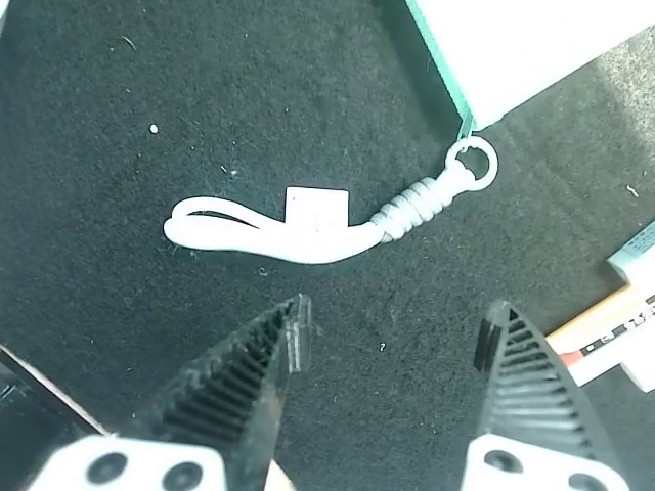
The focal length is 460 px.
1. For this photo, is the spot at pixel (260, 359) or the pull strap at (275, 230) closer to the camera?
the spot at pixel (260, 359)
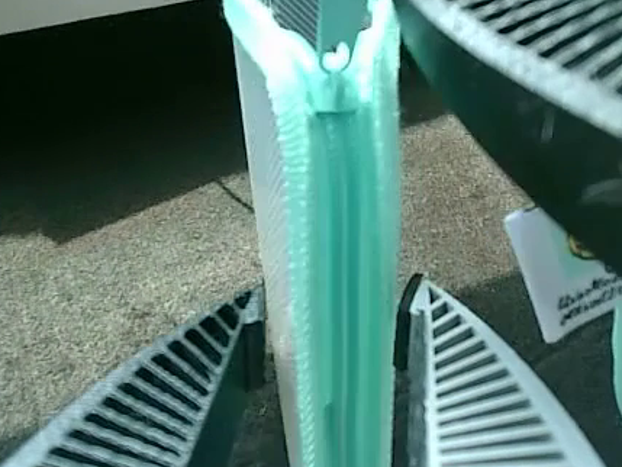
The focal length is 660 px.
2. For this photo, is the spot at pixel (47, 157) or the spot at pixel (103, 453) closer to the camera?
the spot at pixel (103, 453)
